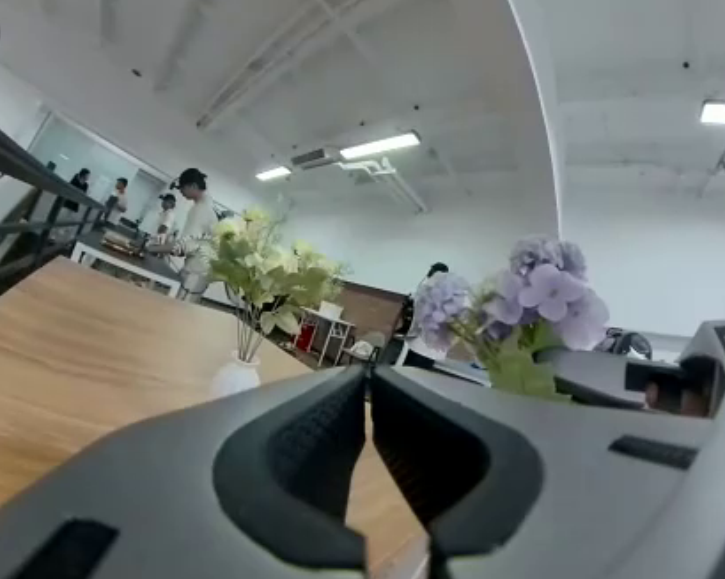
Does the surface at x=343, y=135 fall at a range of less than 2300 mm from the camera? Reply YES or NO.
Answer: NO
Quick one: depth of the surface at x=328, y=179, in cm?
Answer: approx. 480.5 cm
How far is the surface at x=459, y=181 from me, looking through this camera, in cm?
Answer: approx. 340.3 cm
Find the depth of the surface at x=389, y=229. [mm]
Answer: approx. 4418 mm
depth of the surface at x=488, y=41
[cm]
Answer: approx. 76.0 cm
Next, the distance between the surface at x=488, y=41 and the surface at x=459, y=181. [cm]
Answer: approx. 281.1 cm
